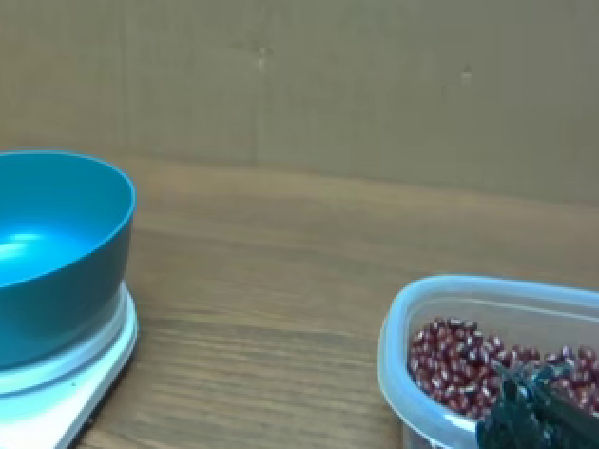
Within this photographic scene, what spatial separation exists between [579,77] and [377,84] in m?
0.168

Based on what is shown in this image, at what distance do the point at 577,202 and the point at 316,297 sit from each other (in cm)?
29.9

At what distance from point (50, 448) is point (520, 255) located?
383 mm

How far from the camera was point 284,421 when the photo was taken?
1.145 ft

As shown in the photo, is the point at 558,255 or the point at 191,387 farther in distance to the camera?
the point at 558,255

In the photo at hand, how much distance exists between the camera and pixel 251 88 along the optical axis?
625 millimetres

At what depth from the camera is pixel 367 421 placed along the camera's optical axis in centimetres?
35.5

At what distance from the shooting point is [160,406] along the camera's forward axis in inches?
13.76

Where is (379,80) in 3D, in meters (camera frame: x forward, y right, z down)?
(0.600, 0.073, -0.137)

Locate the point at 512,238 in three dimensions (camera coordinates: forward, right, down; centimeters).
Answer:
(55.0, 17.2, 1.1)

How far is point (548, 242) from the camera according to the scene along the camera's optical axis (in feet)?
1.793

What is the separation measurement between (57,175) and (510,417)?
1.184 feet

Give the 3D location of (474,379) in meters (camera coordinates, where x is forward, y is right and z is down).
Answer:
(0.312, 0.080, 0.072)

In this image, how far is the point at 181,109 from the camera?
64.8 cm

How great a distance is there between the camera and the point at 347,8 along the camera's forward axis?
57.6 cm

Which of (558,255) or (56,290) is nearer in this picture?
(56,290)

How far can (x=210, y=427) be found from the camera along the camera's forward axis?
339 mm

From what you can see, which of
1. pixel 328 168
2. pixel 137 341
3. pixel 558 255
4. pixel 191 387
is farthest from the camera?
pixel 328 168

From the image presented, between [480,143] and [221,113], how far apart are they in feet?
0.831

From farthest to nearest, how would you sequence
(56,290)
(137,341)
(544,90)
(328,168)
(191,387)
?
(328,168) → (544,90) → (137,341) → (191,387) → (56,290)

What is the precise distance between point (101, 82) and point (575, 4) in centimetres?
45.9

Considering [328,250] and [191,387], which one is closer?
[191,387]

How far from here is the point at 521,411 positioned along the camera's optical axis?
96mm
